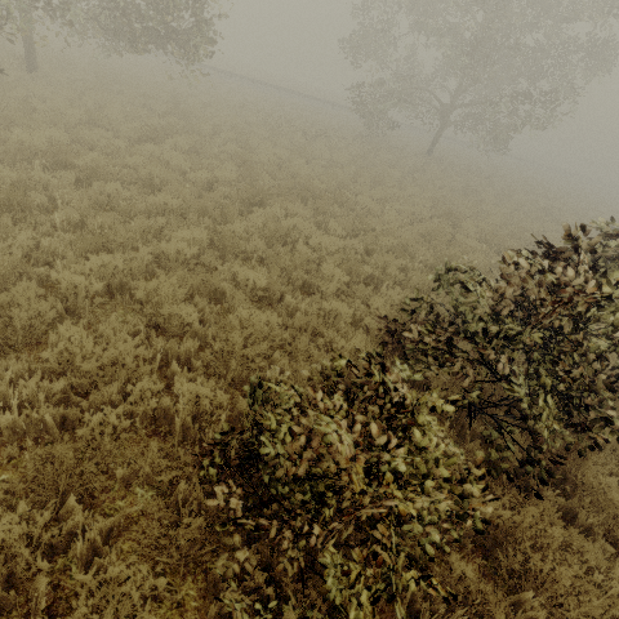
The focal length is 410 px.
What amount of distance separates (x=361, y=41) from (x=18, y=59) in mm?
18866

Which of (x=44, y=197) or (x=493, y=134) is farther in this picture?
(x=493, y=134)

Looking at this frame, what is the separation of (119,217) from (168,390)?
440 centimetres

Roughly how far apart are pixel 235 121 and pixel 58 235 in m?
13.2

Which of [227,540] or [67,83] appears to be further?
[67,83]

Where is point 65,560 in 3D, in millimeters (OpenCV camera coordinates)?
(-1912, 1951, 3322)

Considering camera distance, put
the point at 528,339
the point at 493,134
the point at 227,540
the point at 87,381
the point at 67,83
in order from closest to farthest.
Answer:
1. the point at 227,540
2. the point at 87,381
3. the point at 528,339
4. the point at 67,83
5. the point at 493,134

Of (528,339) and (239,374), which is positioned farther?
(239,374)

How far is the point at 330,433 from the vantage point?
239cm

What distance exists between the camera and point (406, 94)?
1010 inches

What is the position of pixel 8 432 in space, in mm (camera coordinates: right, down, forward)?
(-2778, 1123, 3872)

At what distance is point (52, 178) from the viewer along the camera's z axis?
334 inches

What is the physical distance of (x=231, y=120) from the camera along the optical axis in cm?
1845

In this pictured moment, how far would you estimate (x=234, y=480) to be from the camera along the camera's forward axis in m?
4.00

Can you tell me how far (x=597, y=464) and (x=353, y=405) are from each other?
4.11 m

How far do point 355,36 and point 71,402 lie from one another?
89.6ft

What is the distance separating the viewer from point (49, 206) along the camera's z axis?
24.8 feet

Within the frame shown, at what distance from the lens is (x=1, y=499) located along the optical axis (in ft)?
11.1

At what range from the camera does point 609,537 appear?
4890mm

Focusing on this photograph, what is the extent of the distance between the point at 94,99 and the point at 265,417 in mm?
15603

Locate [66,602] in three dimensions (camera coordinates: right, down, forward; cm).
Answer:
(-177, 213, 311)

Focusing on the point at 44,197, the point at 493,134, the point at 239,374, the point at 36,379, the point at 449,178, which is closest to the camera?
the point at 36,379
